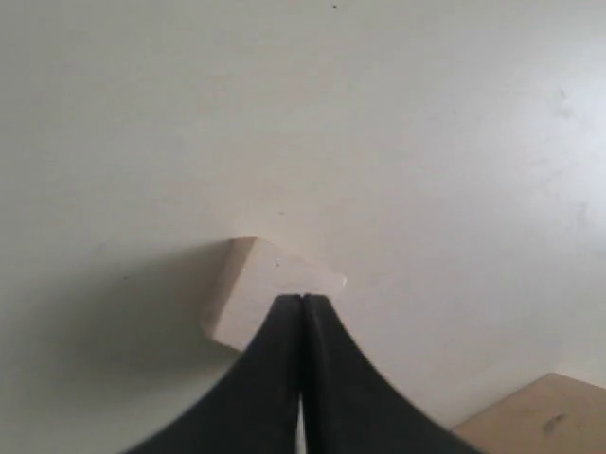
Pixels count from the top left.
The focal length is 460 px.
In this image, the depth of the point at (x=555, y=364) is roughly 26cm.
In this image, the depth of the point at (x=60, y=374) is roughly 18cm.
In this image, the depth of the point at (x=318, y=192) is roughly 22cm.
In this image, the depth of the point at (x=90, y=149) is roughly 19cm.
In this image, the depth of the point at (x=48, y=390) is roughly 18cm.
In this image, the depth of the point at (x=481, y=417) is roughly 24cm.
